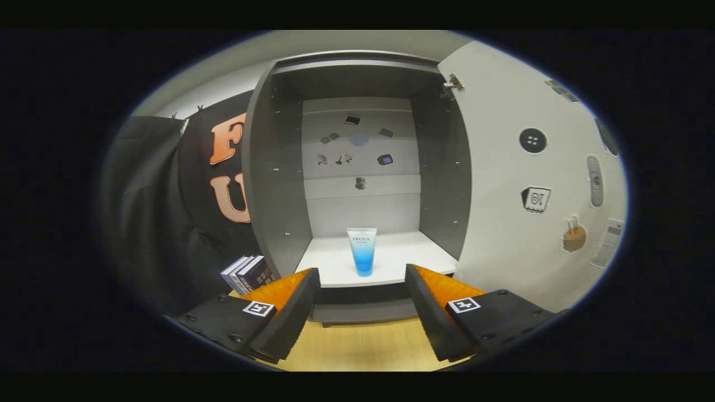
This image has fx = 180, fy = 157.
Looking at this photo, what's the depth of the point at (294, 237)? Round it. Spell it out.
Answer:
forty-three centimetres
Camera-to-point at (230, 234) range? Round it. Spell it out.
Answer:
eighty-two centimetres
Depth to the point at (331, 304), please. Round it. Spell it out.
Answer:
fifty-one centimetres
What distance separates the point at (426, 161) from the point at (325, 240)? Round it. Spell it out.
Answer:
forty-three centimetres
Work out how far the point at (426, 161) is from the camera's viewpoint. Round it. Spell it out.
Answer:
fifty-two centimetres
